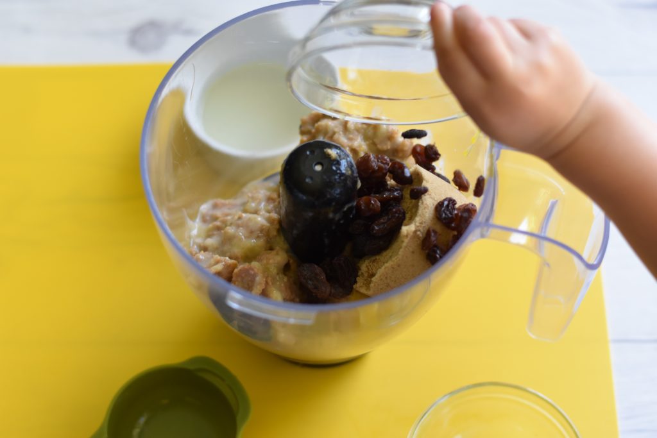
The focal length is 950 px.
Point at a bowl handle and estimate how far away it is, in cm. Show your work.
Location: (546, 235)
Opposite edges: (509, 147), (573, 313)
Span in pixels = sqrt((573 - 509)^2 + (313 - 147)^2) = 178 px
Physical span: about 8.2 cm
Distance = focal length * physical span / span in pixels = 950 * 8.2 / 178 = 43.8 cm
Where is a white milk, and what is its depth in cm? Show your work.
Location: (252, 109)
Opposite edges: (201, 102), (307, 113)
Span in pixels = sqrt((307 - 201)^2 + (113 - 102)^2) = 107 px
Physical span: about 6.4 cm
Distance = focal length * physical span / span in pixels = 950 * 6.4 / 107 = 56.8 cm
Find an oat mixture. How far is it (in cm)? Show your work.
Location: (374, 228)
Opposite edges: (198, 262), (482, 181)
Span in pixels = sqrt((482 - 198)^2 + (262 - 181)^2) = 295 px
Physical span: about 14.2 cm
Distance = focal length * physical span / span in pixels = 950 * 14.2 / 295 = 45.7 cm
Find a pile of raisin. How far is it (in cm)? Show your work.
Location: (378, 204)
Opposite edges: (370, 254), (385, 156)
Span in pixels = sqrt((385 - 370)^2 + (254 - 156)^2) = 99 px
Physical span: about 4.8 cm
Distance = focal length * physical span / span in pixels = 950 * 4.8 / 99 = 46.1 cm
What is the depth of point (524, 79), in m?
0.372
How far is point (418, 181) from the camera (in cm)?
46.3
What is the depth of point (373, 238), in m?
0.449
